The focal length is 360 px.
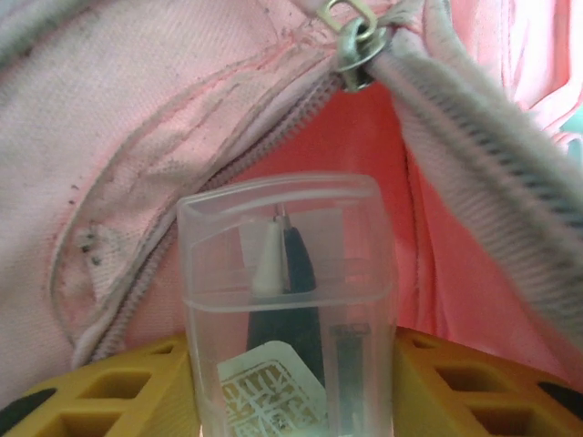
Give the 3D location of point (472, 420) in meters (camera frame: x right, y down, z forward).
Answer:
(0.028, 0.031, 0.053)

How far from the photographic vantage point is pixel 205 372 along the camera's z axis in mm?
76

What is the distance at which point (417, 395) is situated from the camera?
2.67 inches

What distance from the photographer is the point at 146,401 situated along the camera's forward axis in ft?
0.199

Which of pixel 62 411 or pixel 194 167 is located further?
pixel 194 167

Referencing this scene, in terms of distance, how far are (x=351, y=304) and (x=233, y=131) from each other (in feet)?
0.153

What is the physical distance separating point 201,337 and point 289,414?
0.025 m

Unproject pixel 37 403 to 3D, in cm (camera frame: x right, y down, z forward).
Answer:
(-4.3, 3.2, 6.0)

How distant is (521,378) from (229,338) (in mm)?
56

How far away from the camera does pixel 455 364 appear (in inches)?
2.78

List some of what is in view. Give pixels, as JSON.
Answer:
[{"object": "zip puller", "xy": [351, 50]}, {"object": "clear plastic case", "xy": [287, 301]}]

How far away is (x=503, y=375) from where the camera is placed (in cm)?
6.6

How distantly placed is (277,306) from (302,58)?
0.187 ft

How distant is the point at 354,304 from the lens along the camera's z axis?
0.077 metres

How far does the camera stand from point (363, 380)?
77mm

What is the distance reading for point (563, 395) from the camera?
5.9 cm
